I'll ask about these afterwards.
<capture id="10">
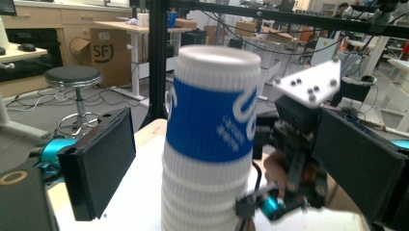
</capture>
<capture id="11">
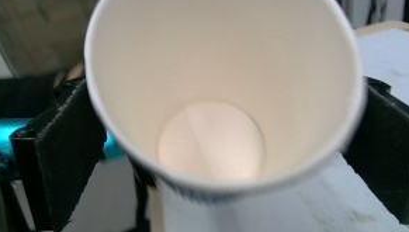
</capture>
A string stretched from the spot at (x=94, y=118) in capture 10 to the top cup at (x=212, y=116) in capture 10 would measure 172.5 centimeters.
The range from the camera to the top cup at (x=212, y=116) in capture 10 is 13.6 centimeters.
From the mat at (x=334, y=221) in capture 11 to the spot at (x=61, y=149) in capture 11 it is 26.5 centimeters.
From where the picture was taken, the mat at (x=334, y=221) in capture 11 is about 27.7 centimeters away.
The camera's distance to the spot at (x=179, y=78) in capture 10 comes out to 13.9 centimeters.
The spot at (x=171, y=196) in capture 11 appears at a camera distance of 34.3 centimeters.
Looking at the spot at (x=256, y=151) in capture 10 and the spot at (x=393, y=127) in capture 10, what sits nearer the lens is the spot at (x=256, y=151) in capture 10.
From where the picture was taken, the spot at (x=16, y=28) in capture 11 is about 176.5 centimeters away.
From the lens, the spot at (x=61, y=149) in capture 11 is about 7.5 centimeters away.
